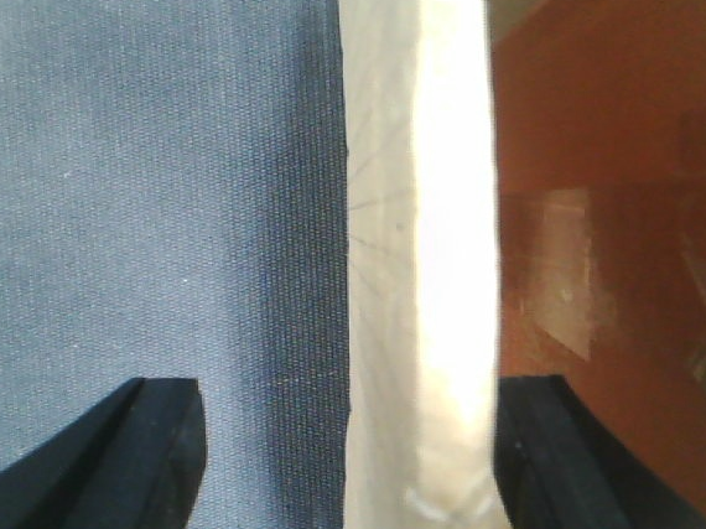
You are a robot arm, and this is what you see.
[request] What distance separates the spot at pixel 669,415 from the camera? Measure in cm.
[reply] 13.6 centimetres
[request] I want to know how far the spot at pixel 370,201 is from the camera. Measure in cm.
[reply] 11.1 centimetres
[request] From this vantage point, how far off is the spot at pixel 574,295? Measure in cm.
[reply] 18.4 centimetres
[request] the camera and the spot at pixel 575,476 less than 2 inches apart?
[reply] nope
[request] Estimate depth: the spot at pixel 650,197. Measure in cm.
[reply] 13.1 centimetres
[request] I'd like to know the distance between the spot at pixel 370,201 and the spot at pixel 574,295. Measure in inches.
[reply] 3.9 inches
